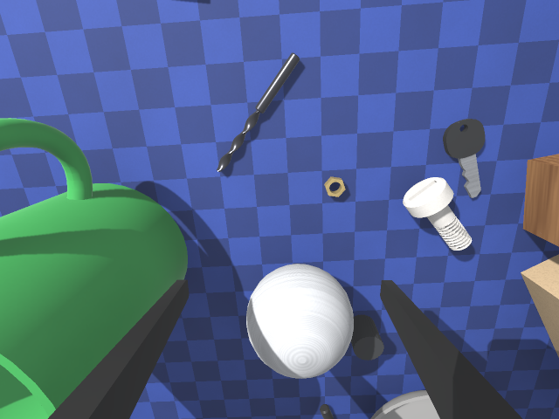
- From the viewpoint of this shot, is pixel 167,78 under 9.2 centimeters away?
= Nope.
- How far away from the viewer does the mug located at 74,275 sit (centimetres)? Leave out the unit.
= 9.7
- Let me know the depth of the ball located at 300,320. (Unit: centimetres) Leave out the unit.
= 12.9
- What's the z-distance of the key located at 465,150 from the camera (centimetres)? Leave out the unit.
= 15.1
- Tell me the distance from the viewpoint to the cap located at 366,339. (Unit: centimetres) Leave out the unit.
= 17.2
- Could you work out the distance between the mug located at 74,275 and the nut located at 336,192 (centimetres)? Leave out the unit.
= 12.2
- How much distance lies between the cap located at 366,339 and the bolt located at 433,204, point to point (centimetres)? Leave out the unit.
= 8.8
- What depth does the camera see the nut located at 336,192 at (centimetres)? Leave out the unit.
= 15.9
